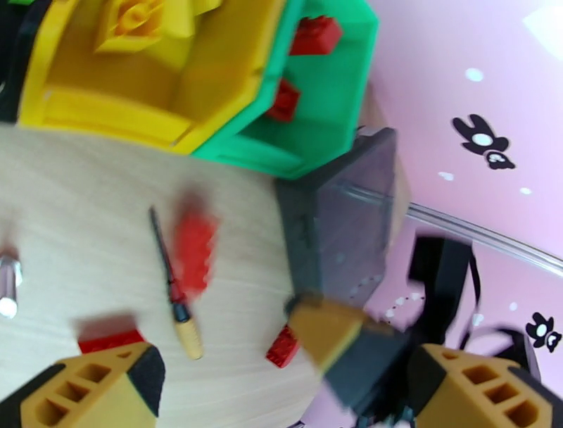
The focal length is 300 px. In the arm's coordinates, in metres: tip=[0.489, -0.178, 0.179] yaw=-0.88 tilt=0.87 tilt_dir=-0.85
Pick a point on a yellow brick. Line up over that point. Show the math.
Yellow brick: pixel (138, 21)
Going straight down, the gripper lands at: (110, 221)
Error right in the picture ≈ 0.016 m
Error up in the picture ≈ 0.128 m
Picture right, in the arm's axes = (cos(yaw), sin(yaw)) = (cos(-0.88), sin(-0.88)) = (0.637, -0.771)
Picture up, in the arm's axes = (-sin(yaw), cos(yaw)) = (0.771, 0.637)
Move = error right * picture right + error up * picture up = 0.016 * (0.637, -0.771) + 0.128 * (0.771, 0.637) = (0.109, 0.069) m
Goal = tip + move = (0.489, -0.178) + (0.109, 0.069) = (0.598, -0.109) m
Length of the move = sqrt(0.109^2 + 0.069^2) = 0.129 m
Already lined up (within 0.02 m)? 0.129 >= 0.02, so no
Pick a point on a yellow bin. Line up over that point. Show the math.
Yellow bin: pixel (106, 112)
Going straight down, the gripper lands at: (110, 221)
Error right in the picture ≈ -0.002 m
Error up in the picture ≈ 0.077 m
Picture right, in the arm's axes = (cos(yaw), sin(yaw)) = (cos(-0.88), sin(-0.88)) = (0.637, -0.771)
Picture up, in the arm's axes = (-sin(yaw), cos(yaw)) = (0.771, 0.637)
Move = error right * picture right + error up * picture up = -0.002 * (0.637, -0.771) + 0.077 * (0.771, 0.637) = (0.058, 0.051) m
Goal = tip + move = (0.489, -0.178) + (0.058, 0.051) = (0.547, -0.127) m
Length of the move = sqrt(0.058^2 + 0.051^2) = 0.077 m
Already lined up (within 0.02 m)? 0.077 >= 0.02, so no
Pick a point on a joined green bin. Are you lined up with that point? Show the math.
Joined green bin: pixel (331, 120)
Going straight down, the gripper lands at: (110, 221)
Error right in the picture ≈ 0.181 m
Error up in the picture ≈ 0.053 m
Picture right, in the arm's axes = (cos(yaw), sin(yaw)) = (cos(-0.88), sin(-0.88)) = (0.637, -0.771)
Picture up, in the arm's axes = (-sin(yaw), cos(yaw)) = (0.771, 0.637)
Move = error right * picture right + error up * picture up = 0.181 * (0.637, -0.771) + 0.053 * (0.771, 0.637) = (0.156, -0.106) m
Goal = tip + move = (0.489, -0.178) + (0.156, -0.106) = (0.645, -0.284) m
Length of the move = sqrt(0.156^2 + (-0.106)^2) = 0.189 m
Lined up (within 0.02 m)? 0.189 >= 0.02, so no
